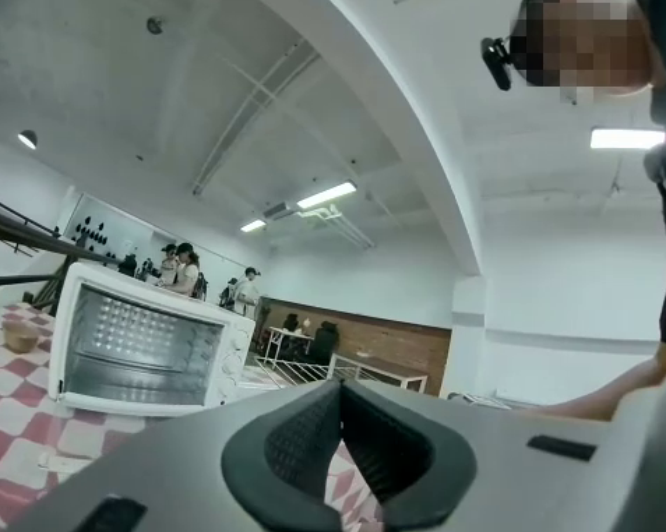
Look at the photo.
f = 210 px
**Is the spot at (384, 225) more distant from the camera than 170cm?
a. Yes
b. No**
a

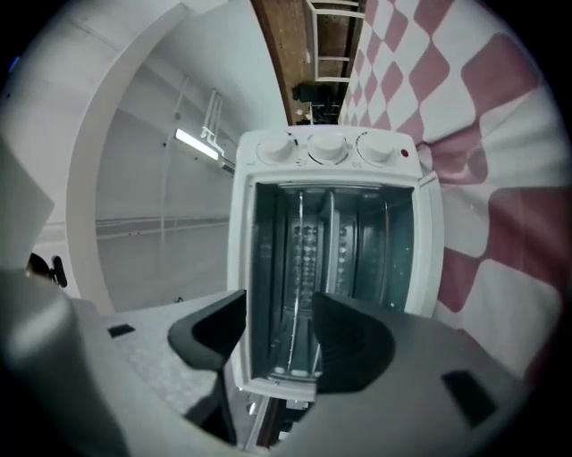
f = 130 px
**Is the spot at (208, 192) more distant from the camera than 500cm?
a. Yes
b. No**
b

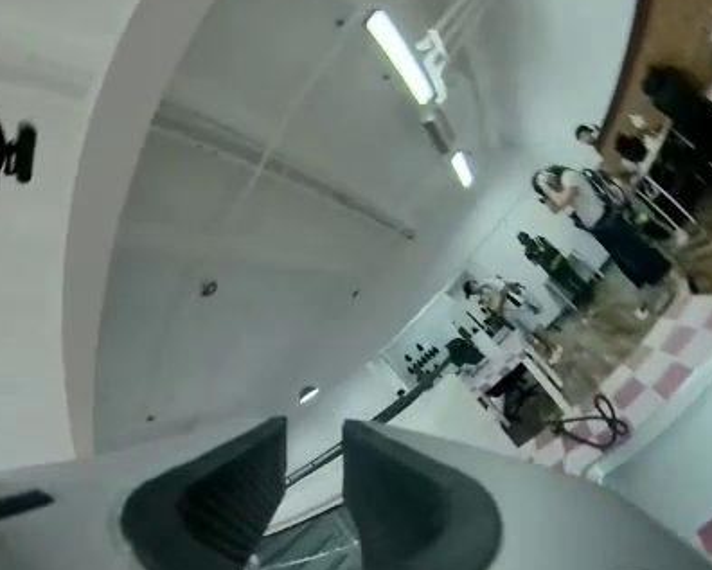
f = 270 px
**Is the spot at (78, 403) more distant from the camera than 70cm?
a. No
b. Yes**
b

